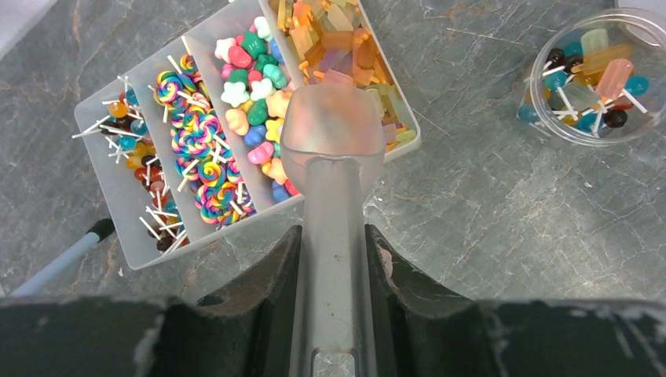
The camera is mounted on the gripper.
Relative to the camera, pixel (146, 43) sits at a depth of 37 cm.
Pixel (525, 297) and pixel (146, 43) sit about 45 cm from each other.
From the viewpoint of this photo, pixel (591, 294) is 26 cm away.
Measured in 3D, the distance from pixel (430, 213) to pixel (212, 114) is 21 cm.
The range from the camera to pixel (365, 51) is 27 cm.
The depth of pixel (212, 114) is 31 cm.
Of pixel (134, 217) and pixel (525, 297), the one farther from the camera is pixel (134, 217).
